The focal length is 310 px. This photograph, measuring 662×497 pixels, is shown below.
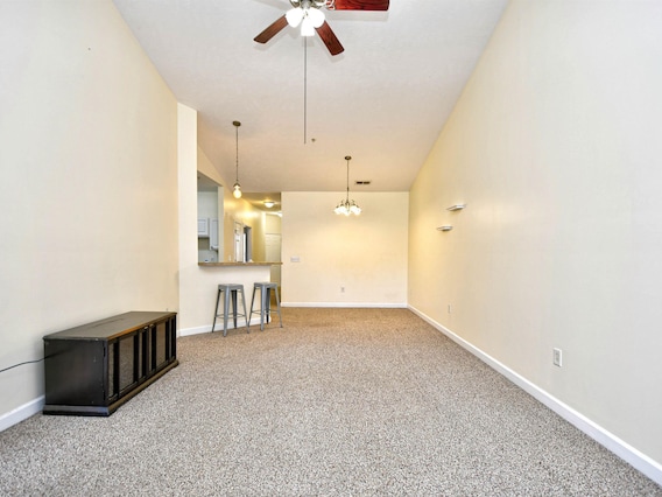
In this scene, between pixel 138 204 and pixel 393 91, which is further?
pixel 393 91

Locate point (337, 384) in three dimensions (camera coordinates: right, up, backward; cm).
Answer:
(5, -115, -263)

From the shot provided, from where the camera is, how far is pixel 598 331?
6.05 ft

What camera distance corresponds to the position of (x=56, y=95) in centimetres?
221

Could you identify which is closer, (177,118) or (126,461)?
(126,461)

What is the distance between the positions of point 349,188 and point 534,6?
4.59m

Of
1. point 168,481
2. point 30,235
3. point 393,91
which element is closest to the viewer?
point 168,481

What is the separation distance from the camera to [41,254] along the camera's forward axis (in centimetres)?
210

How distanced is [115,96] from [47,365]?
2386mm

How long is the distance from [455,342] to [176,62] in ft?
15.8

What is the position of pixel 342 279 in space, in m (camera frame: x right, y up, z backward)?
(0.25, -0.71, -7.10)

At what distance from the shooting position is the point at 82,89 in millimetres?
2463

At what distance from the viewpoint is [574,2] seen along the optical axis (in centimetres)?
206

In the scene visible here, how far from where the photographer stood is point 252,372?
288 centimetres

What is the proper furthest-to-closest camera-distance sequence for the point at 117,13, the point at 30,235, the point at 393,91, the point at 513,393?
the point at 393,91, the point at 117,13, the point at 513,393, the point at 30,235

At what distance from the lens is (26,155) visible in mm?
1985

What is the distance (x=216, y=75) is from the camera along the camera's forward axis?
380cm

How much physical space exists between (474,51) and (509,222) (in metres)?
2.00

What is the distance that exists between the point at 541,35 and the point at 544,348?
2.36 meters

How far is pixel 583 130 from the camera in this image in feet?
6.42

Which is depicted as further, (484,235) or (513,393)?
(484,235)

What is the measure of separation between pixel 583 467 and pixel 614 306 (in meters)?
0.85

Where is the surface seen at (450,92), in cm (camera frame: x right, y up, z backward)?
(153, 200, -400)
